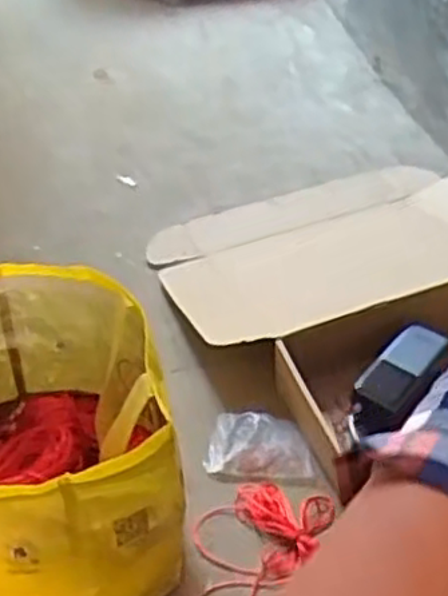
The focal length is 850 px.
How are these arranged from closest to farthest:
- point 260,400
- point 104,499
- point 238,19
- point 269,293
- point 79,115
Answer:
point 104,499 → point 260,400 → point 269,293 → point 79,115 → point 238,19

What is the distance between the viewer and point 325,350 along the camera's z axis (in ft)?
3.113

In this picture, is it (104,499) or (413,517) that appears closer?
(413,517)

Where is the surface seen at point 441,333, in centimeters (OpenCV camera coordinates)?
(24.1, 3.9, 94.9)

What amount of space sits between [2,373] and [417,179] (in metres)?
0.655

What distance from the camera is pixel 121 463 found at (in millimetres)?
616

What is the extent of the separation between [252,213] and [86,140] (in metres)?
0.341

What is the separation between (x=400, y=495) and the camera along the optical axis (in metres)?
0.330

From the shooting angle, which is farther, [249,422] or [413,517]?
[249,422]

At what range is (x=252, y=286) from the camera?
42.90 inches

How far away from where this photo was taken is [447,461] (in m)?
0.336

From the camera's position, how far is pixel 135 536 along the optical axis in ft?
2.301

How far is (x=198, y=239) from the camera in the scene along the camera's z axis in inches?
45.12

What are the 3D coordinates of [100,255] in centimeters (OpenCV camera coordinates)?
(-16.7, -5.7, 114.2)

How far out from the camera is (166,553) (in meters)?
0.748

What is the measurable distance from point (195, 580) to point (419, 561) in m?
0.529

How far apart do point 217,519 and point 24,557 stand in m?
0.235

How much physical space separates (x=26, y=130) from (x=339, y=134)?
1.607 feet

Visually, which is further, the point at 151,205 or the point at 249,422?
the point at 151,205

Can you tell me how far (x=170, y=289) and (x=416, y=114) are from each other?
20.61 inches

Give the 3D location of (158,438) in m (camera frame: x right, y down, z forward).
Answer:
(-0.049, 0.105, 0.629)

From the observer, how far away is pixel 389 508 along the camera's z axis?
1.078 feet

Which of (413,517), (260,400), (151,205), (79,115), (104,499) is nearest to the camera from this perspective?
(413,517)
